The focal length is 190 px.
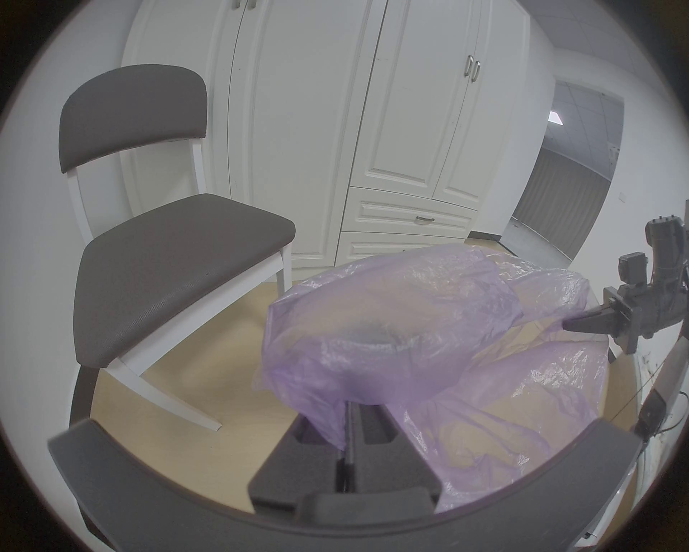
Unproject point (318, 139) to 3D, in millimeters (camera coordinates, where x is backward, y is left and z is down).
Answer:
(-493, 78, -420)

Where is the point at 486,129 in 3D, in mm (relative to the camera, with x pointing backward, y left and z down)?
(-565, -640, -658)

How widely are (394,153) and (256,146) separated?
1.518 feet

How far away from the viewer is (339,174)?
0.587m

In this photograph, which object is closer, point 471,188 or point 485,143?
point 485,143

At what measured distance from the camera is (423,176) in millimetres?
671

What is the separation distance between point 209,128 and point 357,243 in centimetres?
68.3

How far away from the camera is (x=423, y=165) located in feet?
2.088

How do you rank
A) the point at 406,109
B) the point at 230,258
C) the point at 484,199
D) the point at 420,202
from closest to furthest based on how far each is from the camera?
the point at 230,258 → the point at 406,109 → the point at 420,202 → the point at 484,199

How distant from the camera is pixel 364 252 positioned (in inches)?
33.35

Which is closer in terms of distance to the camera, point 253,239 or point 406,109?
point 253,239

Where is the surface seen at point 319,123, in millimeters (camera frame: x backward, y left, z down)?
(-461, 75, -459)

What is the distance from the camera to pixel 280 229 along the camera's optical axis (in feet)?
1.037

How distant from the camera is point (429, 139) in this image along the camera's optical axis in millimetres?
569

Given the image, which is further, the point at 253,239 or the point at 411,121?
the point at 411,121

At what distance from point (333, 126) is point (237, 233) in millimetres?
459

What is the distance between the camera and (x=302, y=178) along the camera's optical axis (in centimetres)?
56.3

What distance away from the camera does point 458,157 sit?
2.108ft

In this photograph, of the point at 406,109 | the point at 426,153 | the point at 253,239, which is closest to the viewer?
the point at 253,239

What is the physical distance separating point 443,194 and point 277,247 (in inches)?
31.45

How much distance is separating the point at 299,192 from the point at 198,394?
71.3cm

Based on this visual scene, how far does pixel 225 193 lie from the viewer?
0.510 metres

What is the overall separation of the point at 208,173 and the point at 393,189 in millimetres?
653
